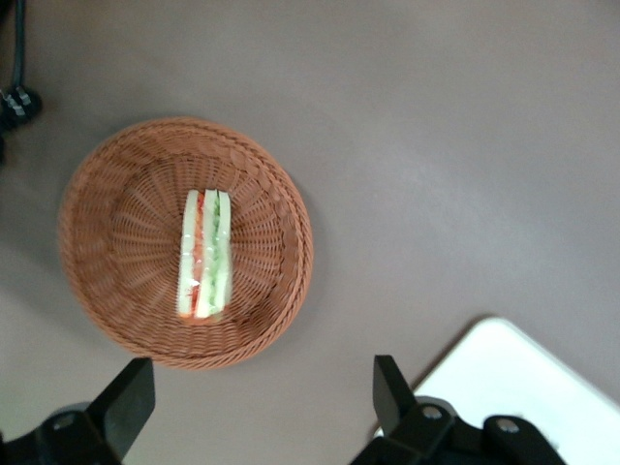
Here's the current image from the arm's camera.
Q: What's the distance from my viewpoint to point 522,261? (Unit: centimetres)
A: 47.2
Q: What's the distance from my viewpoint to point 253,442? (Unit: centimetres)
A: 52.2
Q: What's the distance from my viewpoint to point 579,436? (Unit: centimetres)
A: 50.7
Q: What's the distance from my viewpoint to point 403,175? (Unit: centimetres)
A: 45.7
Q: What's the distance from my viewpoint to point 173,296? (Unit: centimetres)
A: 48.0
